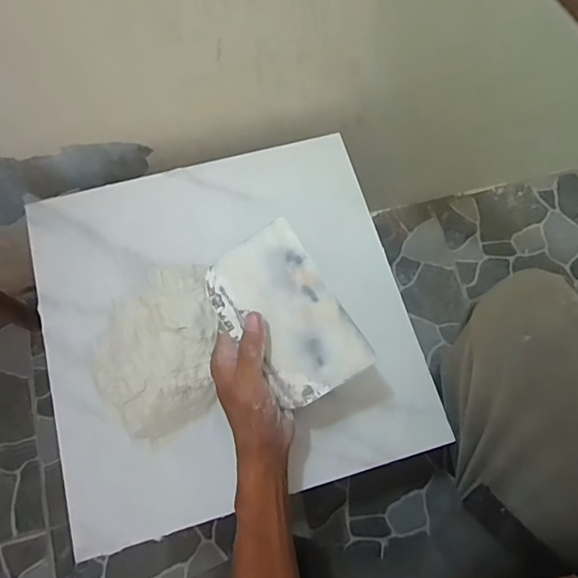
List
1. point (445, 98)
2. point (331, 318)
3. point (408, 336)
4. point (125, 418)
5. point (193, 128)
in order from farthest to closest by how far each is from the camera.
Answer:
point (445, 98), point (193, 128), point (408, 336), point (125, 418), point (331, 318)

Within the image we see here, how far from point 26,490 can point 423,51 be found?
1047 millimetres

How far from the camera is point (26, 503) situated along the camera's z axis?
728mm

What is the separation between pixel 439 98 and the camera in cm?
97.1

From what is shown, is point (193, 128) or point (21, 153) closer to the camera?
point (21, 153)

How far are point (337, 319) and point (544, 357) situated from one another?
0.568 ft

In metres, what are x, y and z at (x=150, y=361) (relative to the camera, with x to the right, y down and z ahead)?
(-0.136, 0.071, 0.465)

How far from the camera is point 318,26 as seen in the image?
482mm

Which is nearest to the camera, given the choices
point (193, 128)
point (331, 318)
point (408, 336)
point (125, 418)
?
point (331, 318)

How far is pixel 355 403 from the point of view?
0.500 meters

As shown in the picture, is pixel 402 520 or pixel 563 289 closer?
pixel 563 289

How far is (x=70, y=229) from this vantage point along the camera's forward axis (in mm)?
546

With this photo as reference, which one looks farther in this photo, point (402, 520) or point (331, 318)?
point (402, 520)

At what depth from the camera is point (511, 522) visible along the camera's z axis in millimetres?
396

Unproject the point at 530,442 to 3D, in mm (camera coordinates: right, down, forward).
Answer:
(205, 131, 404)

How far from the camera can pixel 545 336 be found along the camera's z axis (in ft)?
1.281

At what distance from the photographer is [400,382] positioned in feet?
1.657

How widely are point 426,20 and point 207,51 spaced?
61.6cm

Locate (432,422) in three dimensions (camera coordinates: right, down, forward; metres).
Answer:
(0.150, 0.140, 0.496)

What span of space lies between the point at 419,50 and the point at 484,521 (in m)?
0.859

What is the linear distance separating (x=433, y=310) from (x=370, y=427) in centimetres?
42.0

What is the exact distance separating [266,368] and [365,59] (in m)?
0.379

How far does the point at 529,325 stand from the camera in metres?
0.398
